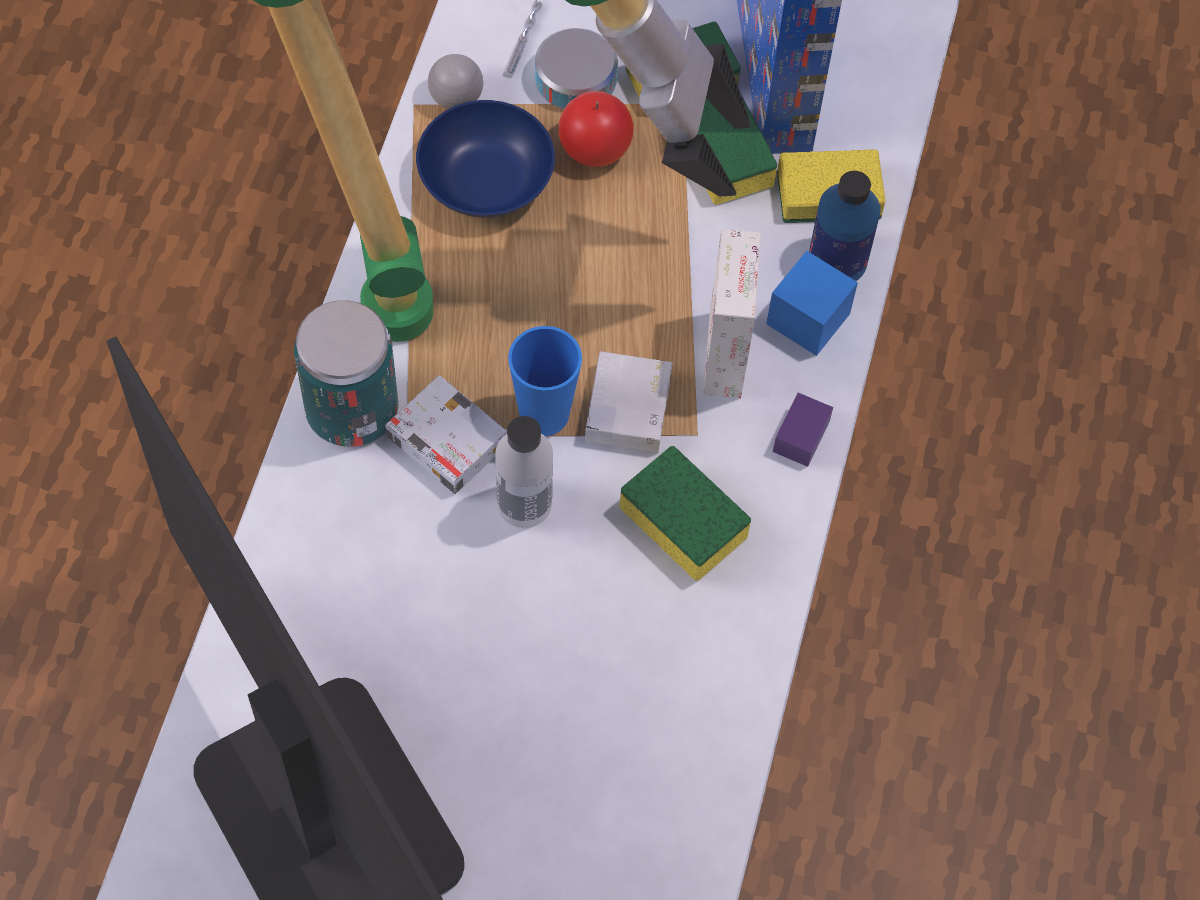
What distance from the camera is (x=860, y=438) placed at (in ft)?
9.512

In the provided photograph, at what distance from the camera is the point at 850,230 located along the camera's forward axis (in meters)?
2.154

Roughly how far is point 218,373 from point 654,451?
3.110ft

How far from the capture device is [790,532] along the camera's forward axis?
6.940 feet

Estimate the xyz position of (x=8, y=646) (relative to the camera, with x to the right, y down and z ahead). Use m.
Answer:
(-0.715, 0.238, 2.737)

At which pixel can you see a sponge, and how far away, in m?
(684, 512), 2.078 m

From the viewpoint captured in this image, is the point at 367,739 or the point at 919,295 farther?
the point at 919,295

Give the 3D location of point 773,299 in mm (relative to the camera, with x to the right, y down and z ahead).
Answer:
(166, -144, 2172)

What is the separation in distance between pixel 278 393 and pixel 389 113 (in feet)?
1.497

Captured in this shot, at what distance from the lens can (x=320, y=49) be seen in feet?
5.889

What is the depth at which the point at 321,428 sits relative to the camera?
212.0cm

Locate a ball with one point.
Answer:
[455,80]

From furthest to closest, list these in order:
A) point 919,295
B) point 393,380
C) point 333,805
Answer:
point 919,295 → point 393,380 → point 333,805

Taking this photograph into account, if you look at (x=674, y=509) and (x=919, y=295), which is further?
(x=919, y=295)

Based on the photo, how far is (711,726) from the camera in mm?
2026

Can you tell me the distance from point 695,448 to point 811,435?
0.111 m

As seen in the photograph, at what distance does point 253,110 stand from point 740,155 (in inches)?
41.73

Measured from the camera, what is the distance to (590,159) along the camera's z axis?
2256mm

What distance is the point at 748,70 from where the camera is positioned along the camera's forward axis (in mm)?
2347
